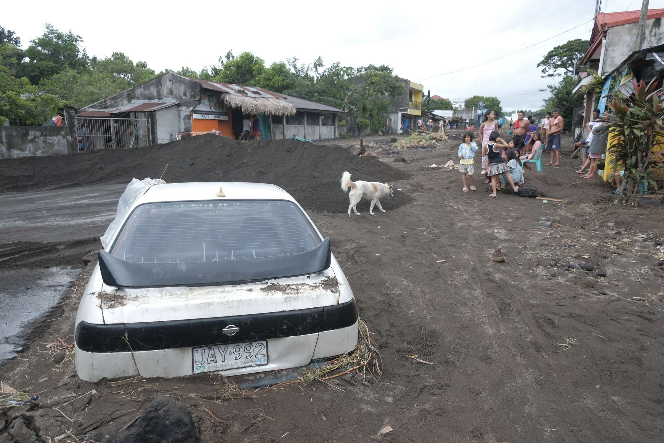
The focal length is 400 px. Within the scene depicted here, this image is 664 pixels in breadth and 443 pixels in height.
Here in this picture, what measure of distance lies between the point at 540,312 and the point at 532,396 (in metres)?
1.54

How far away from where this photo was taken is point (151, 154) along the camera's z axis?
15.5 m

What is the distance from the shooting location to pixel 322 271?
2.71 m

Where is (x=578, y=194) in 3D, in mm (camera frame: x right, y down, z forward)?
(5768, -626, 9406)

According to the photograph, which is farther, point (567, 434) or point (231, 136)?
point (231, 136)

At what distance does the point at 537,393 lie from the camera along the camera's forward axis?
9.03 feet

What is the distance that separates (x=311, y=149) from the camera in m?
13.3

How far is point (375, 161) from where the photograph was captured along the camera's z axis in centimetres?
1308

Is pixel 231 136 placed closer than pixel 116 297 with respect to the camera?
No

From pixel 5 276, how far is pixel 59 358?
290 centimetres

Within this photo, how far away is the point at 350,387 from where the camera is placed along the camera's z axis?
2.58 metres

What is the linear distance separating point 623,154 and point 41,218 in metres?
11.9

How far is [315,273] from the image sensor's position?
2.68 metres

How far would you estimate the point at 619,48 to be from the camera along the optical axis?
570 inches

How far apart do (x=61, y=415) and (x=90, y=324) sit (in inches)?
18.4

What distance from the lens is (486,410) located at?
8.33ft

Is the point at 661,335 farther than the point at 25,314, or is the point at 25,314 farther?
the point at 25,314

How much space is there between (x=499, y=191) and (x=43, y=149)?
15.2 meters

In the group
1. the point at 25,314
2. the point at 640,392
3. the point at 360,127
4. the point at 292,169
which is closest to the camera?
the point at 640,392

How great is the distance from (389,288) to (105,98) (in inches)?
1164

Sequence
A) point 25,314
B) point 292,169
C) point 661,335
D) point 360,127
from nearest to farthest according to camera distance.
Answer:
point 661,335
point 25,314
point 292,169
point 360,127

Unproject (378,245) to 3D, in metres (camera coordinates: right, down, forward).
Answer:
(0.76, 0.40, 6.52)

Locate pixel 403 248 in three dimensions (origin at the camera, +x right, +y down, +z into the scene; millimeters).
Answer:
(1131, 430, 6379)
